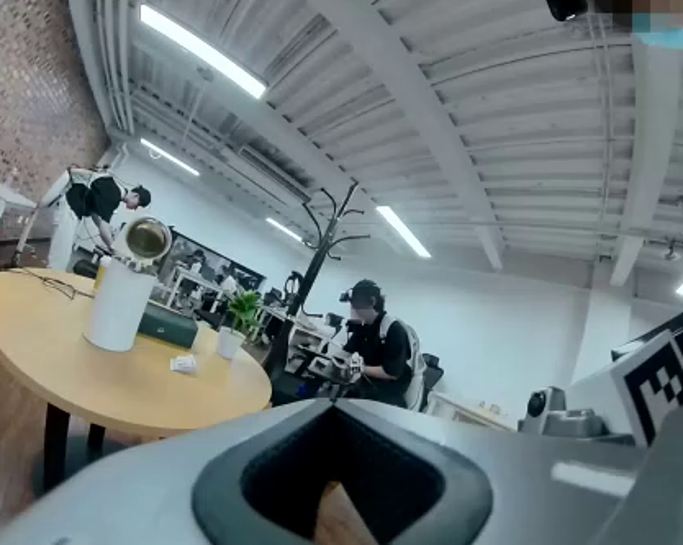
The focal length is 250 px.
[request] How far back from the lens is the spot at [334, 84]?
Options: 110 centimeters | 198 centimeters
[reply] 198 centimeters
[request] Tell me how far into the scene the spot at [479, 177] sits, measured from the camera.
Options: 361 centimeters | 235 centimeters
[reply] 235 centimeters
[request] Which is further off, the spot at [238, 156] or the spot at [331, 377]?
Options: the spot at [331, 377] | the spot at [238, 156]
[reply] the spot at [238, 156]
